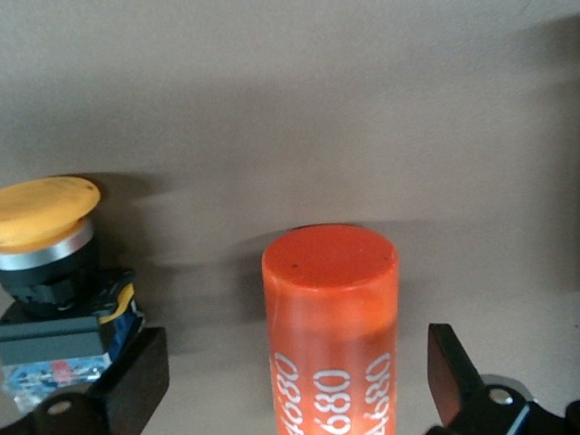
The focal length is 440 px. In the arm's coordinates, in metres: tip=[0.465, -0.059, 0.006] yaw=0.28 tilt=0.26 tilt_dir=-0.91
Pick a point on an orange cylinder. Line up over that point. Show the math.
Orange cylinder: at (331, 328)
Going straight down, the gripper lands at: (300, 333)
Gap right in the image ≈ 0.010 m
Gap up in the image ≈ 0.022 m
Image right, in the arm's axes = (cos(yaw), sin(yaw)) = (cos(0.28), sin(0.28)) = (0.961, 0.276)
Image up, in the arm's axes = (-sin(yaw), cos(yaw)) = (-0.276, 0.961)
Move = gap right × image right + gap up × image up = 0.010 × (0.961, 0.276) + 0.022 × (-0.276, 0.961) = (0.004, 0.024) m
New position = tip + move = (0.465, -0.059) + (0.004, 0.024) = (0.469, -0.035) m
Length of the move = √(0.004² + 0.024²) = 0.024 m
Lined up already (within 0.02 m)? 0.024 ≥ 0.02, so no
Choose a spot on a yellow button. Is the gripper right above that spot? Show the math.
Yellow button: at (41, 277)
Going straight down, the gripper lands at: (300, 333)
Gap right in the image ≈ -0.079 m
Gap up in the image ≈ 0.038 m
Image right, in the arm's axes = (cos(yaw), sin(yaw)) = (cos(0.28), sin(0.28)) = (0.961, 0.276)
Image up, in the arm's axes = (-sin(yaw), cos(yaw)) = (-0.276, 0.961)
Move = gap right × image right + gap up × image up = -0.079 × (0.961, 0.276) + 0.038 × (-0.276, 0.961) = (-0.086, 0.015) m
New position = tip + move = (0.465, -0.059) + (-0.086, 0.015) = (0.379, -0.044) m
Length of the move = √((-0.086)² + 0.015²) = 0.087 m
Lined up (within 0.02 m)? 0.087 ≥ 0.02, so no
